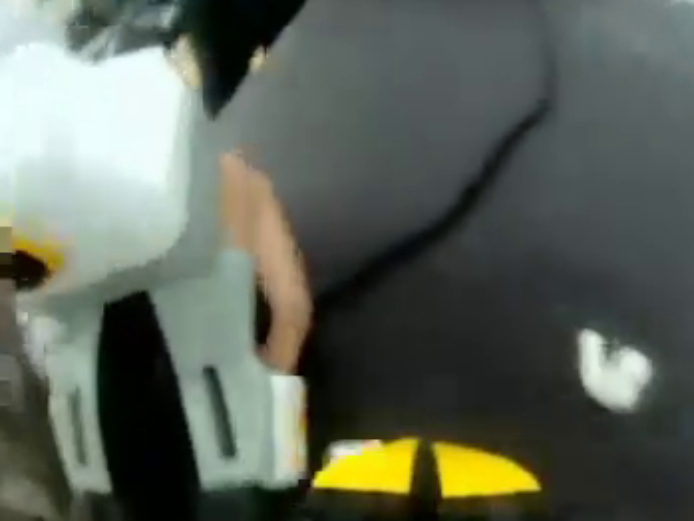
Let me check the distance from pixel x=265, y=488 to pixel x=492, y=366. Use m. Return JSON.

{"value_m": 0.090}

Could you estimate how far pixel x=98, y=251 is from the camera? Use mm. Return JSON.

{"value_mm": 81}

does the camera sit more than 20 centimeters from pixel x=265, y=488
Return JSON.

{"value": false}

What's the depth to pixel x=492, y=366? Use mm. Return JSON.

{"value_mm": 142}

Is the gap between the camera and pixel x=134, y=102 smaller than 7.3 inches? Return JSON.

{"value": true}

